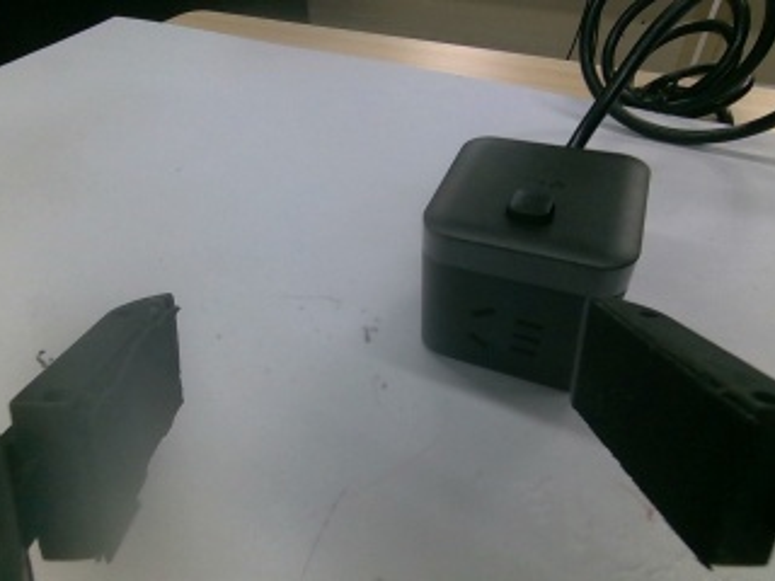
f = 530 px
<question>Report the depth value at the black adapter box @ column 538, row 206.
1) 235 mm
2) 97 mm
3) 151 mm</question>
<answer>3)</answer>
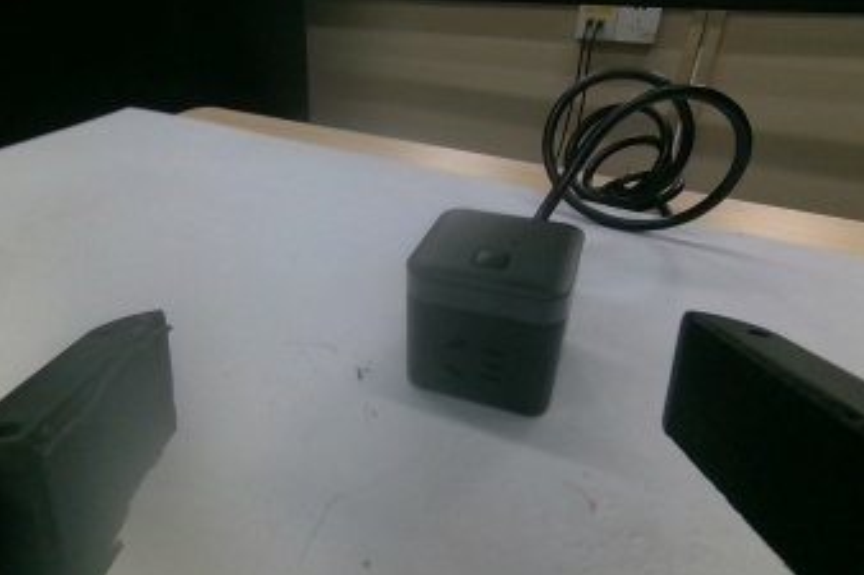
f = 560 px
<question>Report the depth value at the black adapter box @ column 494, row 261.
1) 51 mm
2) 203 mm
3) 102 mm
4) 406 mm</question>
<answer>2)</answer>
